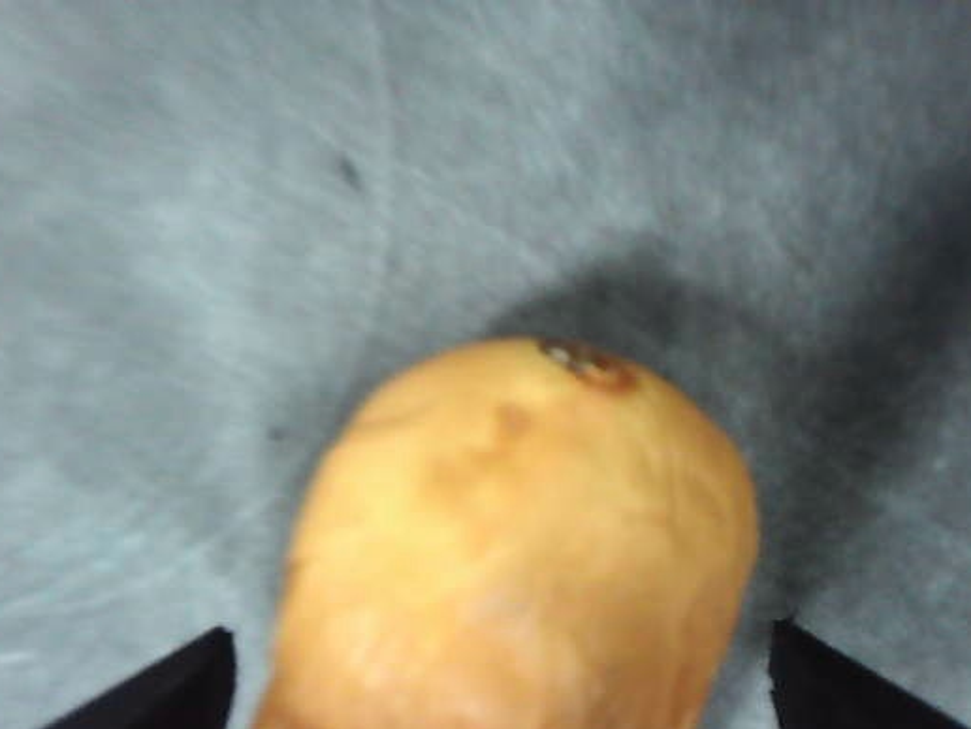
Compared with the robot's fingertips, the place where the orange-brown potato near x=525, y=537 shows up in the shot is higher.
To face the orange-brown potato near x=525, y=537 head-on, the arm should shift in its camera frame up.
